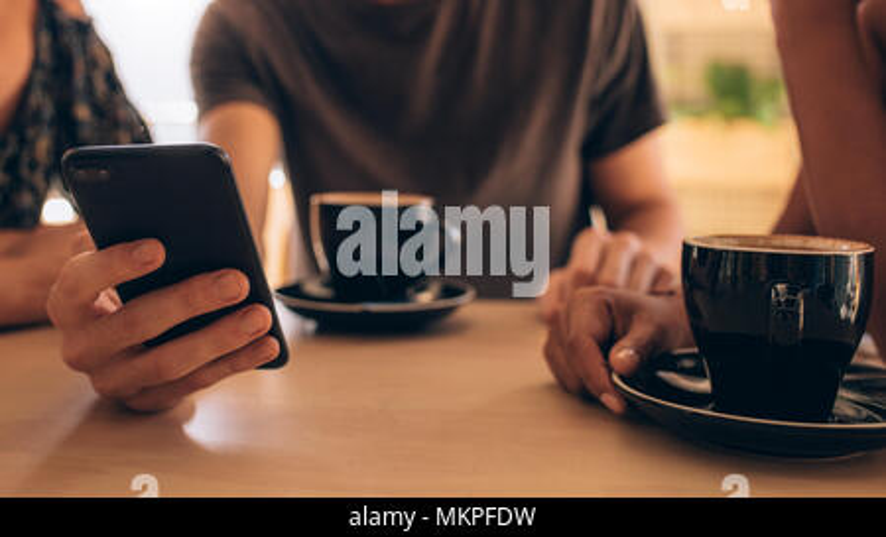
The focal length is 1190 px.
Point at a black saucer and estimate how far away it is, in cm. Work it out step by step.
Position in the image: (375, 313)
Endpoints: (286, 305), (475, 296)
Apparent size = √((475 - 286)² + (305 - 296)²) = 189 px
Actual size ≈ 12.4 cm
Depth = focal length · actual size / apparent size = 1190 · 12.4 / 189 = 78.1 cm
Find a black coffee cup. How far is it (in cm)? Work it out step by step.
Position in the image: (776, 319)
Endpoints: (770, 237), (786, 419)
Apparent size = √((786 - 770)² + (419 - 237)²) = 183 px
Actual size ≈ 8.1 cm
Depth = focal length · actual size / apparent size = 1190 · 8.1 / 183 = 52.7 cm
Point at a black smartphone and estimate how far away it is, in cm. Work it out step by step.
Position in the image: (170, 217)
Endpoints: (77, 148), (286, 347)
Apparent size = √((286 - 77)² + (347 - 148)²) = 289 px
Actual size ≈ 13.2 cm
Depth = focal length · actual size / apparent size = 1190 · 13.2 / 289 = 54.4 cm
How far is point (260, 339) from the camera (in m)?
0.573
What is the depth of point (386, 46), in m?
1.141
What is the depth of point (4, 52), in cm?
91.0
